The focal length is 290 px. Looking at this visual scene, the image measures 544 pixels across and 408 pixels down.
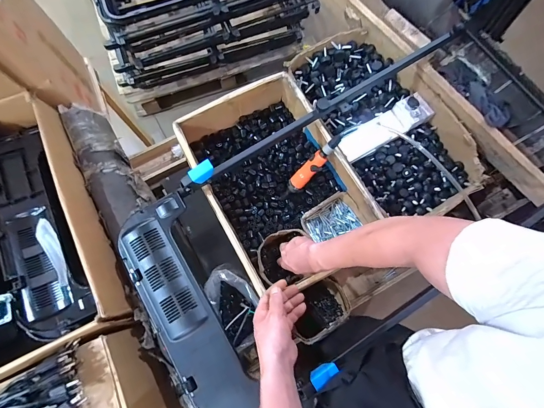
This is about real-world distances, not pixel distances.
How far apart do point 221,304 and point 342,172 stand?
449mm

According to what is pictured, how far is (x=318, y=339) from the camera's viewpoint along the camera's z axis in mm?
716

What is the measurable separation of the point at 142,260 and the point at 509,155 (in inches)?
36.30

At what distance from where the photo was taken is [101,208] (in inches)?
27.33

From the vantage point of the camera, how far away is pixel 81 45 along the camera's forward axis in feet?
6.823

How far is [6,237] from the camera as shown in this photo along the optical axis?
0.631m

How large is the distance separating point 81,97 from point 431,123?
3.414 ft

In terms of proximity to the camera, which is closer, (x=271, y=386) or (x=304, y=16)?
(x=271, y=386)

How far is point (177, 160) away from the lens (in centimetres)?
94.3

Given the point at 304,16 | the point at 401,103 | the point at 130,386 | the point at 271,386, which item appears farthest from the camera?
the point at 304,16

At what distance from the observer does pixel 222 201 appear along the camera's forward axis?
82.8cm

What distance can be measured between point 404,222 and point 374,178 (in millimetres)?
387

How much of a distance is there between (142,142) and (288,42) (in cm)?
99.0

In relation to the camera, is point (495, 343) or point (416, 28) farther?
point (416, 28)

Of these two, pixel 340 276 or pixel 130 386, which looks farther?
pixel 340 276

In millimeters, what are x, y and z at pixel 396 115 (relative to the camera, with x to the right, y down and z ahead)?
(367, -261, 846)

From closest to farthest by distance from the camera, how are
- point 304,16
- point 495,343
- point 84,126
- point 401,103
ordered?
point 495,343
point 84,126
point 401,103
point 304,16

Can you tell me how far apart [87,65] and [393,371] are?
1.247 meters

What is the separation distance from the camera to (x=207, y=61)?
62.92 inches

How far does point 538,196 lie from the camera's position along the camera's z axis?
758 mm

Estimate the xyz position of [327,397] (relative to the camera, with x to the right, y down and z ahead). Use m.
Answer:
(0.091, 0.319, 0.475)

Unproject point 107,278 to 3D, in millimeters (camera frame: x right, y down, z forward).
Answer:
(-348, 158, 608)

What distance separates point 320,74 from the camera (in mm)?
887
